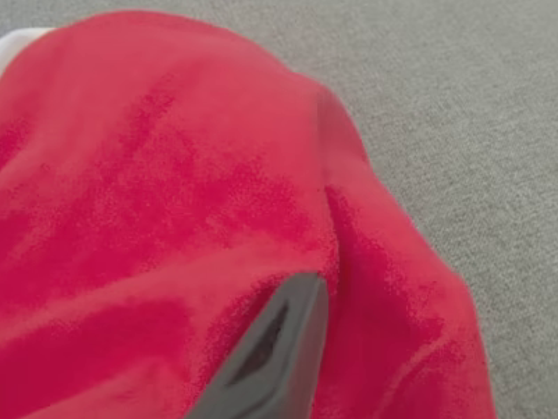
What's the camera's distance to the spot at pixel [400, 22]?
about 23.1 centimeters
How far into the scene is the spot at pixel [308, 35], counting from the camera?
about 23.0 centimeters
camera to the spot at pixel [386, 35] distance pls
about 22.6 centimeters
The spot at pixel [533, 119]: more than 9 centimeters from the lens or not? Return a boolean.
true
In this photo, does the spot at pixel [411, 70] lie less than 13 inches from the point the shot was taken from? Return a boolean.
true
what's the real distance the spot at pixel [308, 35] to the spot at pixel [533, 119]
about 8.0 centimeters
